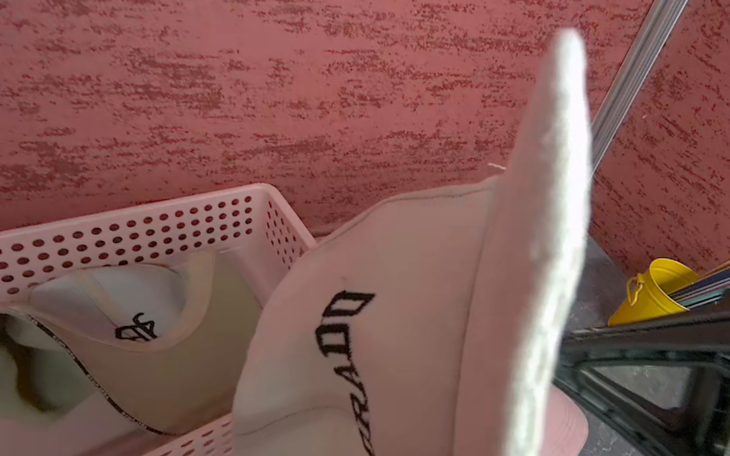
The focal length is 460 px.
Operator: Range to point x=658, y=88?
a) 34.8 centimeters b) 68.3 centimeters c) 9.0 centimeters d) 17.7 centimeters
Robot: b
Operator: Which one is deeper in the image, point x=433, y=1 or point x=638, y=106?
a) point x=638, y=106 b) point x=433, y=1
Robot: a
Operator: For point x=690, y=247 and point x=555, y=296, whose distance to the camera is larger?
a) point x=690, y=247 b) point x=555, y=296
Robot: a
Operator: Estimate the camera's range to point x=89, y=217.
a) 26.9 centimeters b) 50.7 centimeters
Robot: b
